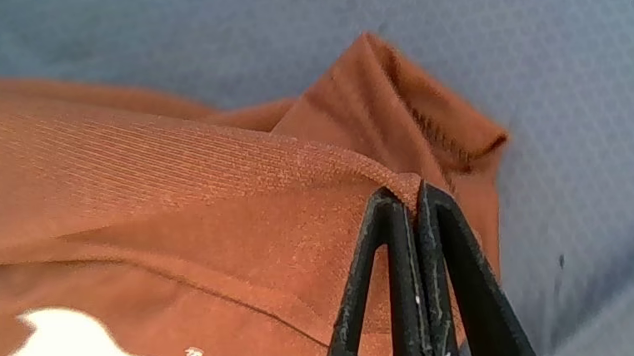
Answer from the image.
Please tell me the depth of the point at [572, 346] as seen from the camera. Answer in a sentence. The image puts the point at [572, 346] at a depth of 22.8cm.
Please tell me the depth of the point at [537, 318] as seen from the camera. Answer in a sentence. The image puts the point at [537, 318] at a depth of 23.2cm.
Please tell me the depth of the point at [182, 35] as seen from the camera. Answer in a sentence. The image puts the point at [182, 35] at a depth of 26.3cm.
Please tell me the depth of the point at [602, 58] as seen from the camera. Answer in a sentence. The image puts the point at [602, 58] at a depth of 22.7cm.
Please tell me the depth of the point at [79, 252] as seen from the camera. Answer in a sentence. The image puts the point at [79, 252] at a depth of 20.3cm.
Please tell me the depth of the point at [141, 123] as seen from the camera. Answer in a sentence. The image puts the point at [141, 123] at a depth of 18.1cm.
